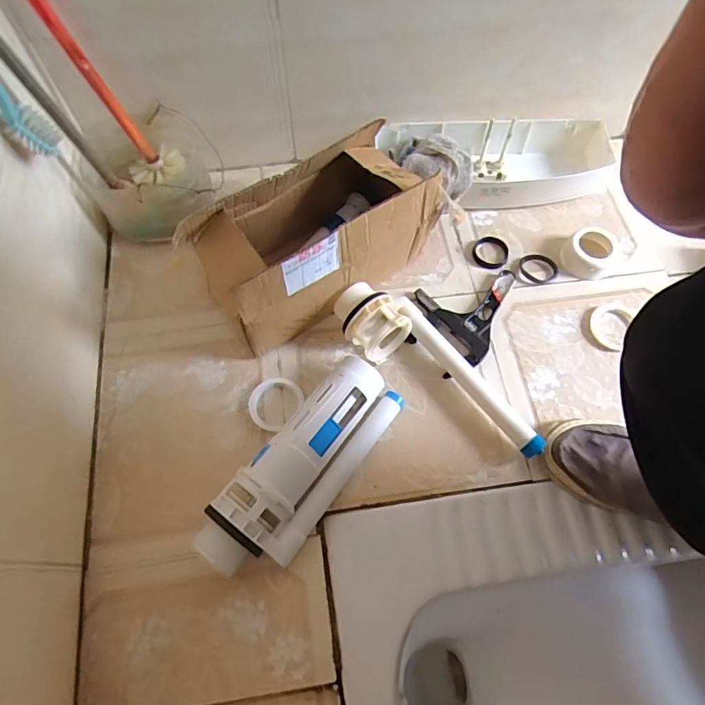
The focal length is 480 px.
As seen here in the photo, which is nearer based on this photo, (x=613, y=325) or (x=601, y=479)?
(x=601, y=479)

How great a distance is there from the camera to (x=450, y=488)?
1.963ft

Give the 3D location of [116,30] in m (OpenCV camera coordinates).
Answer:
(-0.292, -0.398, 0.594)

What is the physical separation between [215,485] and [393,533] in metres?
0.227

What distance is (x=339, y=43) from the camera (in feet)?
2.109

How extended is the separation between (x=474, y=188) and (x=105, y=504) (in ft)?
2.206

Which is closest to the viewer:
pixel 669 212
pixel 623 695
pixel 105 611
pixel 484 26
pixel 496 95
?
pixel 669 212

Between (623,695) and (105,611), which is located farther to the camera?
(623,695)

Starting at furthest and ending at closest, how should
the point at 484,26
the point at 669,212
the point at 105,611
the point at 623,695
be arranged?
the point at 484,26 → the point at 623,695 → the point at 105,611 → the point at 669,212

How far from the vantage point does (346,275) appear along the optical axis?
62.3 cm

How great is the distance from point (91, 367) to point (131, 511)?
0.652 ft

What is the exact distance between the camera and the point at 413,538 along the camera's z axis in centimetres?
57.7

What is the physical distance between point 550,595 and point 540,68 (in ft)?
2.524

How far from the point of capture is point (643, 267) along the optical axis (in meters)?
0.747

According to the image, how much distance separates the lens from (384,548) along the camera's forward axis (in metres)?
0.570

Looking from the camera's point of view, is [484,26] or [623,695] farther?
[484,26]

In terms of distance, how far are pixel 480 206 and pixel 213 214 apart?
0.446 m

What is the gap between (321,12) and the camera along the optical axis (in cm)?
59.7

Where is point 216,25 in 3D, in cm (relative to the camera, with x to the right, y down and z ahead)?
(-17.2, -41.3, 60.6)

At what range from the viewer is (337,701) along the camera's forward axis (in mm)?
503

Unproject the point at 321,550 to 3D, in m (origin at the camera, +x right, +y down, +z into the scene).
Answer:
(-0.036, 0.232, 0.563)

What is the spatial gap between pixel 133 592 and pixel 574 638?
55.9cm

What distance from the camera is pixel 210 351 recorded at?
26.14 inches
